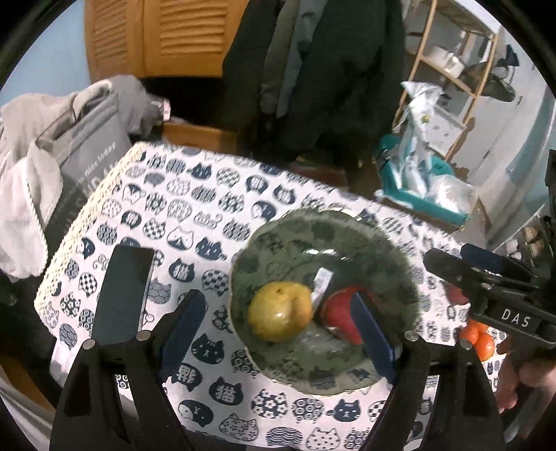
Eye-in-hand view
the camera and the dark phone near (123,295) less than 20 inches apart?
yes
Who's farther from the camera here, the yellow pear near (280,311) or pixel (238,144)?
pixel (238,144)
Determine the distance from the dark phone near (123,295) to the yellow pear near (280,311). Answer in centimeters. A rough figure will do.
21 centimeters
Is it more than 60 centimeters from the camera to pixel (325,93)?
no
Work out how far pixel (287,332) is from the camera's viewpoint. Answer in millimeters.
206 millimeters
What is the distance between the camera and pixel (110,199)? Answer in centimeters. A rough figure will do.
29 centimeters
